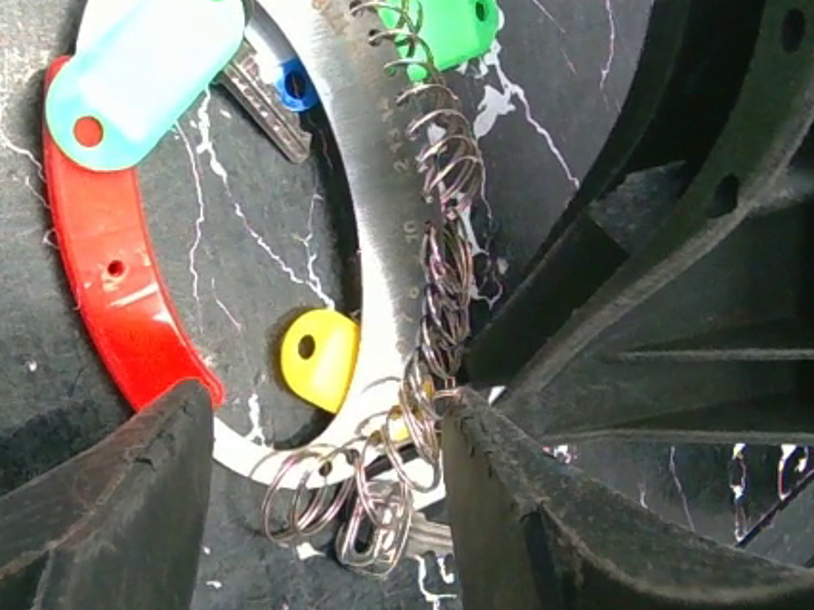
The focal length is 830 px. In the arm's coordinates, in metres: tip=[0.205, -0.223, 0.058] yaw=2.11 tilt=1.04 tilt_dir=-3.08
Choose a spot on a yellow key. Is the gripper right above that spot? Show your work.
Yellow key: at (320, 339)
Where the gripper would land: (204, 379)
Error right in the image: about 0.028 m
Error up in the image: about 0.009 m
Image right, in the arm's axes = (cos(yaw), sin(yaw)) = (cos(2.11), sin(2.11)) = (-0.513, 0.858)
Image up, in the arm's axes = (-sin(yaw), cos(yaw)) = (-0.858, -0.513)
Move = error right * image right + error up * image up = 0.028 * (-0.513, 0.858) + 0.009 * (-0.858, -0.513) = (-0.022, 0.019) m
Goal = tip + move = (0.205, -0.223) + (-0.022, 0.019) = (0.183, -0.204) m
Distance to move = sqrt((-0.022)^2 + 0.019^2) = 0.029 m
Lined up (within 0.02 m)? 0.029 >= 0.02, so no
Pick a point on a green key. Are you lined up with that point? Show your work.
Green key: at (461, 23)
Where the gripper would land: (204, 379)
Error right in the image: about 0.071 m
Error up in the image: about 0.091 m
Image right, in the arm's axes = (cos(yaw), sin(yaw)) = (cos(2.11), sin(2.11)) = (-0.513, 0.858)
Image up, in the arm's axes = (-sin(yaw), cos(yaw)) = (-0.858, -0.513)
Move = error right * image right + error up * image up = 0.071 * (-0.513, 0.858) + 0.091 * (-0.858, -0.513) = (-0.115, 0.014) m
Goal = tip + move = (0.205, -0.223) + (-0.115, 0.014) = (0.090, -0.209) m
Distance to move = sqrt((-0.115)^2 + 0.014^2) = 0.116 m
Lined up (within 0.02 m)? 0.116 >= 0.02, so no
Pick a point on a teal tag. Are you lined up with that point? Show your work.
Teal tag: at (134, 77)
Where the gripper would land: (204, 379)
Error right in the image: about -0.025 m
Error up in the image: about 0.060 m
Image right, in the arm's axes = (cos(yaw), sin(yaw)) = (cos(2.11), sin(2.11)) = (-0.513, 0.858)
Image up, in the arm's axes = (-sin(yaw), cos(yaw)) = (-0.858, -0.513)
Move = error right * image right + error up * image up = -0.025 * (-0.513, 0.858) + 0.060 * (-0.858, -0.513) = (-0.039, -0.052) m
Goal = tip + move = (0.205, -0.223) + (-0.039, -0.052) = (0.166, -0.275) m
Distance to move = sqrt((-0.039)^2 + (-0.052)^2) = 0.065 m
Lined up (within 0.02 m)? 0.065 >= 0.02, so no
